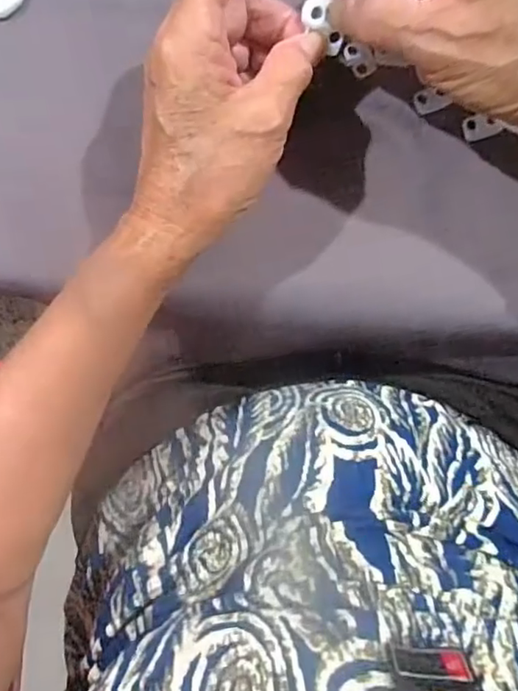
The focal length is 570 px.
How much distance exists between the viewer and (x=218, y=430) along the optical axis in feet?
1.121

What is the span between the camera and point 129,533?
337mm

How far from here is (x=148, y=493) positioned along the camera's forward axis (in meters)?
0.338

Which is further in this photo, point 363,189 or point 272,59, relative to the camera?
point 363,189

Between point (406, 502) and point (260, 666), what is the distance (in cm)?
10.9

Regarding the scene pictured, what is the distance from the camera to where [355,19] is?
23.6 centimetres

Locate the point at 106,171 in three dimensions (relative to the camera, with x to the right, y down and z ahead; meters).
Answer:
(-0.082, -0.093, 0.295)

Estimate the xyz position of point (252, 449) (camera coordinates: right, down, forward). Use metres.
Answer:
(-0.005, 0.055, 0.312)

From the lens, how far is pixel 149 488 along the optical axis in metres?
0.340

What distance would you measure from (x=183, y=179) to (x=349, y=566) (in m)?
0.177

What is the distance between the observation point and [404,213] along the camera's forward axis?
0.293 metres

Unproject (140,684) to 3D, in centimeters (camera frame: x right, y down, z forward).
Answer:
(-4.2, 11.8, 20.7)

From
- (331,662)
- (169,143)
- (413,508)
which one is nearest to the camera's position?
(331,662)

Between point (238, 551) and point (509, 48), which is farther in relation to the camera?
point (238, 551)

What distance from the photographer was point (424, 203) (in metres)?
0.293

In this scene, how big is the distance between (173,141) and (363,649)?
8.01 inches

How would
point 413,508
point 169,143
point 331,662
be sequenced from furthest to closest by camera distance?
point 413,508, point 169,143, point 331,662

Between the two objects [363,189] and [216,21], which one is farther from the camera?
[363,189]

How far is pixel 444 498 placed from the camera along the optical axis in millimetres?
286

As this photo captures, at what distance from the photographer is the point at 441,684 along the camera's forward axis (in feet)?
0.667

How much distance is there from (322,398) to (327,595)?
117 millimetres

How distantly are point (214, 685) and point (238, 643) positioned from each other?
1.7 centimetres
